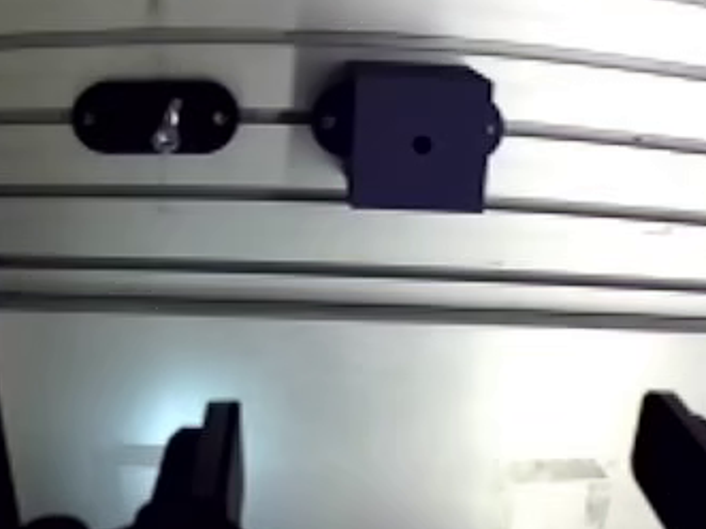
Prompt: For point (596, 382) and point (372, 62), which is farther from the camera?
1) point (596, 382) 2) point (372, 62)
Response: 1) point (596, 382)

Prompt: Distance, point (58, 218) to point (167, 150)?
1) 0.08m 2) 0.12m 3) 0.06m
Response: 2) 0.12m

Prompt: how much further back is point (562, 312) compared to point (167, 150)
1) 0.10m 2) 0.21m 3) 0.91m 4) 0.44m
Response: 1) 0.10m

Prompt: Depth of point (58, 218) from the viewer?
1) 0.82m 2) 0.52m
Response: 2) 0.52m

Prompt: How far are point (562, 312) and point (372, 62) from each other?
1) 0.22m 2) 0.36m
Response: 1) 0.22m

